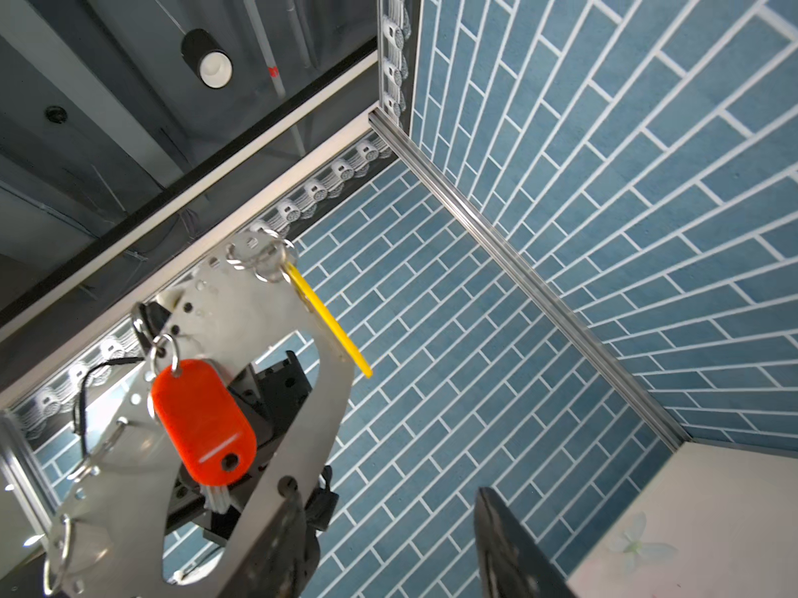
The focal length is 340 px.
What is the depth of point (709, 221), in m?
0.396
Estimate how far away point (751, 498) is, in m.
0.468
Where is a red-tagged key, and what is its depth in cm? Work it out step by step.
Position in the image: (206, 424)
Edge pixels: (176, 375), (237, 480)
Apparent size = √((237 − 176)² + (480 − 375)²) = 121 px
Actual size ≈ 4.5 cm
Depth = focal length × actual size ÷ apparent size = 340 × 4.5 ÷ 121 = 12.6 cm
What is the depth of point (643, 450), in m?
0.689
